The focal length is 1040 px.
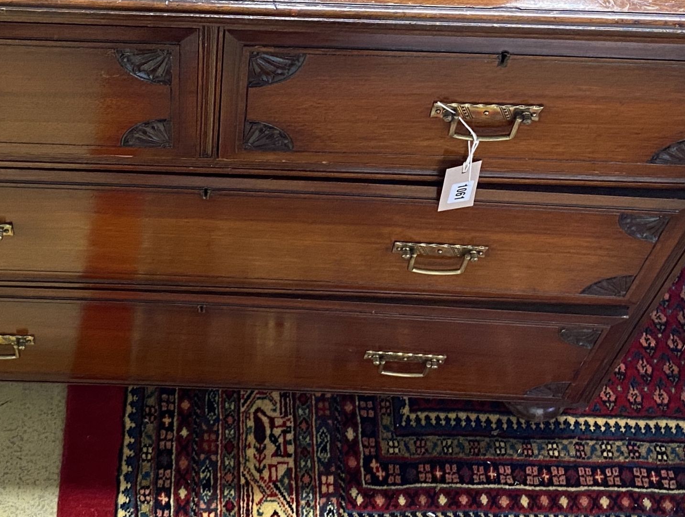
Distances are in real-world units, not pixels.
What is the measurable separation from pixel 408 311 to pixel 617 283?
0.24 meters

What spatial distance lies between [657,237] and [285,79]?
0.48m

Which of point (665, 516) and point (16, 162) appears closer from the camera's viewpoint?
point (16, 162)

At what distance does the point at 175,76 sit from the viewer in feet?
3.14

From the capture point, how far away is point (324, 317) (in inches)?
52.1

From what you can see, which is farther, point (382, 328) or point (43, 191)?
point (382, 328)

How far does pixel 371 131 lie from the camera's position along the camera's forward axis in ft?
3.39

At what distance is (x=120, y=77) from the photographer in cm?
95

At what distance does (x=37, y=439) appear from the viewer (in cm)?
150

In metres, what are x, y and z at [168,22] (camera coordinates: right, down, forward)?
(-0.15, -0.20, 0.88)

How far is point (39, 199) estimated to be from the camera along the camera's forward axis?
1104mm

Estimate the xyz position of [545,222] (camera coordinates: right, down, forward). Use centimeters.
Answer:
(22, -4, 117)

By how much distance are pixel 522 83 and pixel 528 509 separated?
0.77 m

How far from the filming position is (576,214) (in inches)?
45.6

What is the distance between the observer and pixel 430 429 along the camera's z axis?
1.59m

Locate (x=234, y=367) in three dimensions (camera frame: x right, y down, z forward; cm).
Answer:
(-15, 15, 144)

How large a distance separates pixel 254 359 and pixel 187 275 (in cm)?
22

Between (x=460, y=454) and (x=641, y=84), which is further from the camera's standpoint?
(x=460, y=454)

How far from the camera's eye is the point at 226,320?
4.34 feet

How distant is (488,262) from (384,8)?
0.44m

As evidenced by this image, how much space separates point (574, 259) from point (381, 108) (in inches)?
13.6

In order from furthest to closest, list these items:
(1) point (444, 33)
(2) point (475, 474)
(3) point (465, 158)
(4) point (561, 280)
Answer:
(2) point (475, 474)
(4) point (561, 280)
(3) point (465, 158)
(1) point (444, 33)

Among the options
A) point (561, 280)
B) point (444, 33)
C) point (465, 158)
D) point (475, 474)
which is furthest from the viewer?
point (475, 474)
